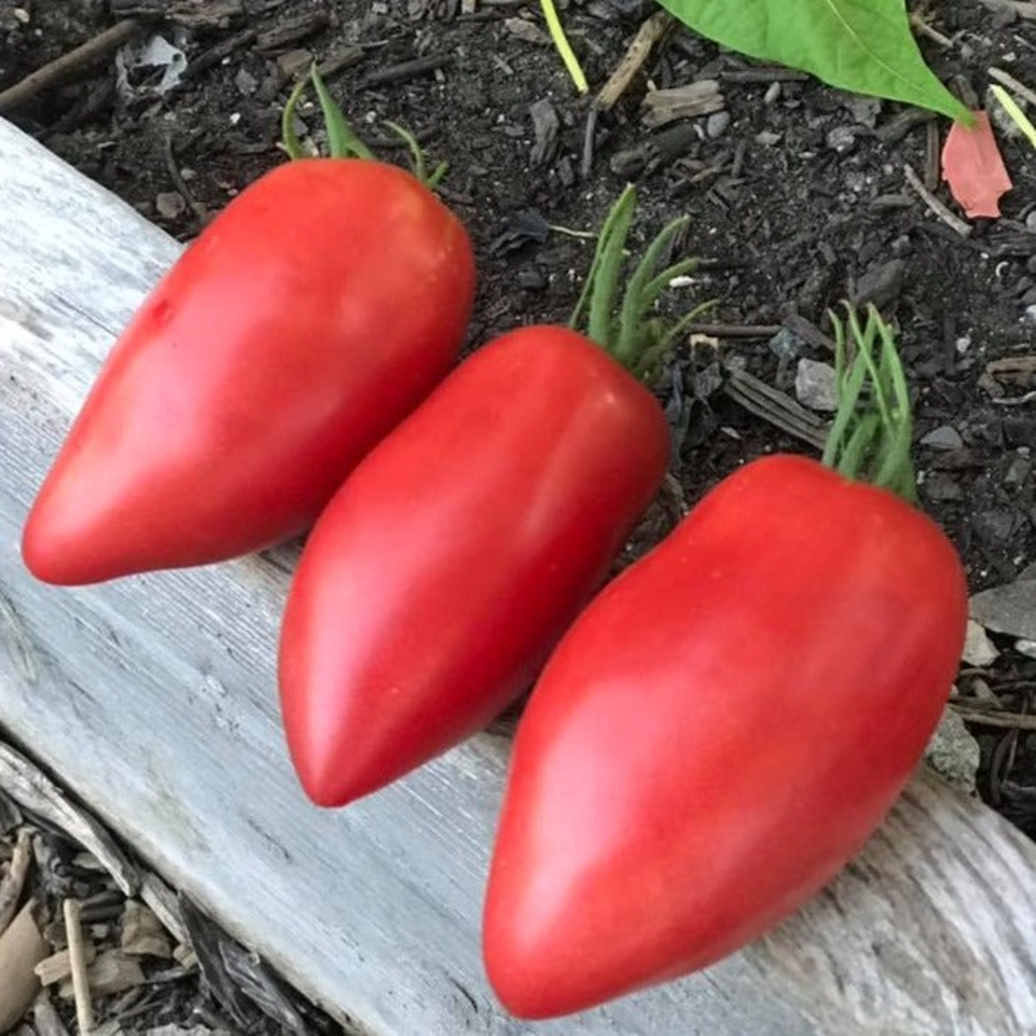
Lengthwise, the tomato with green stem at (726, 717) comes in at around 4.3 inches.
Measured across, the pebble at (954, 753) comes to 0.4 inches.
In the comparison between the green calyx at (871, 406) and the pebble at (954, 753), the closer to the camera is the green calyx.
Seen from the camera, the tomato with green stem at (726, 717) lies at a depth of 15.5 inches.
